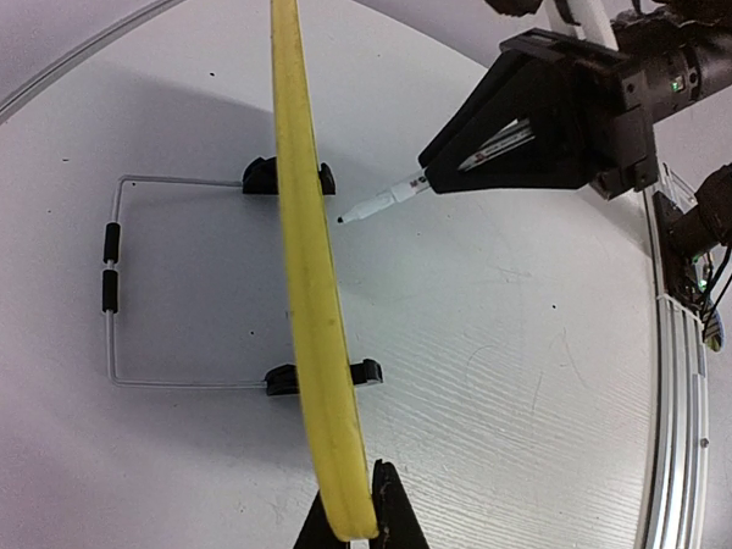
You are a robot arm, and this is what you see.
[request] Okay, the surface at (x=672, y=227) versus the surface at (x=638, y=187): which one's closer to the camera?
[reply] the surface at (x=638, y=187)
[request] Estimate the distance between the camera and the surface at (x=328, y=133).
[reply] 14.6 inches
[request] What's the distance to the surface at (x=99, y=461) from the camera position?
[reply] 7.6 inches
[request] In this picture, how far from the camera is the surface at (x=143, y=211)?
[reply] 10.9 inches
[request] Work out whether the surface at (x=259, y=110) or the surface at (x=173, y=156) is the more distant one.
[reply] the surface at (x=259, y=110)
